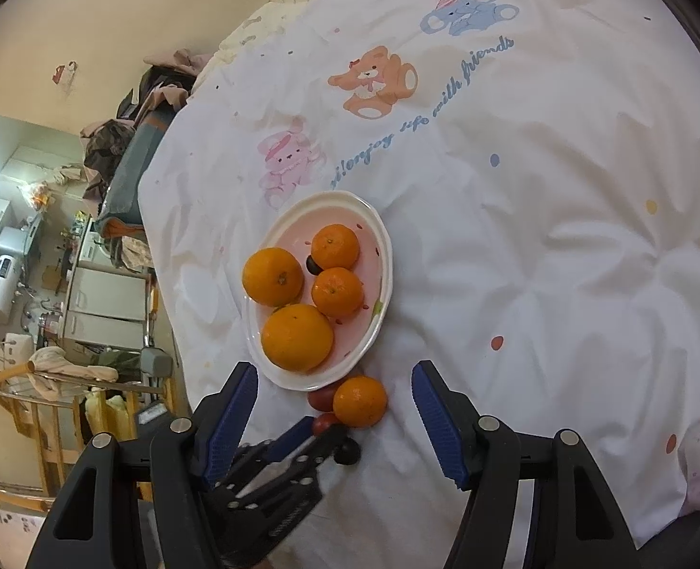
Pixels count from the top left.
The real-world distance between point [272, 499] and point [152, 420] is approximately 9 cm.
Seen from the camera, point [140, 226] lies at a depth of 51 cm.
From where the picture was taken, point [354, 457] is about 21 cm away.
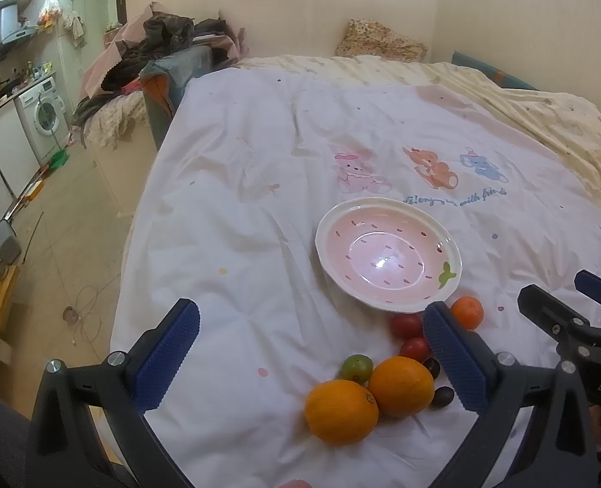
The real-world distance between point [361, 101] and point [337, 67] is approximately 43 cm.
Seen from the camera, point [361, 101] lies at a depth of 69 cm.
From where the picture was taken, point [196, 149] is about 43 cm away.
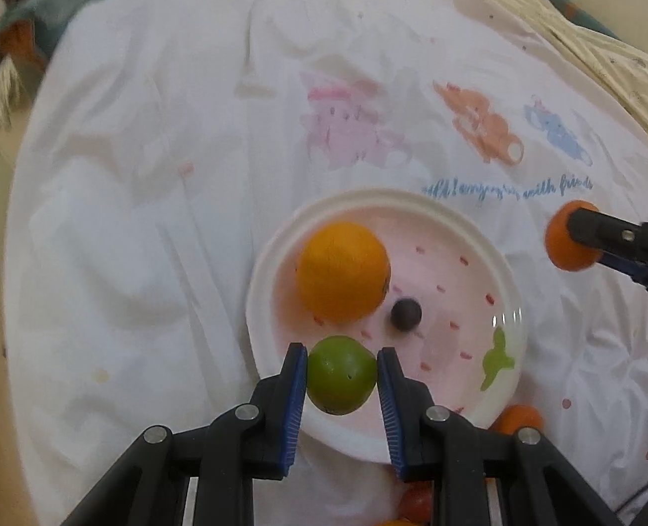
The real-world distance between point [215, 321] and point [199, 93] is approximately 24 cm.
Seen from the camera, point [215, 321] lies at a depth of 18 cm.
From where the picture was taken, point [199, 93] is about 27 cm away.
